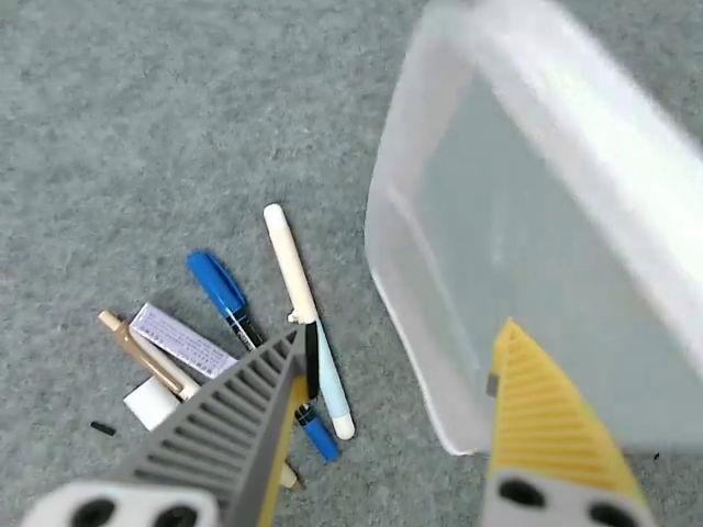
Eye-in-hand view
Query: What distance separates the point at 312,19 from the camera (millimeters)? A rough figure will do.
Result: The depth is 315 mm.
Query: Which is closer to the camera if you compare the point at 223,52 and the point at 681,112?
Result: That's the point at 223,52.
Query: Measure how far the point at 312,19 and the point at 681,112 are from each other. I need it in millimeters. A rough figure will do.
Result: Around 285 mm, point to point.
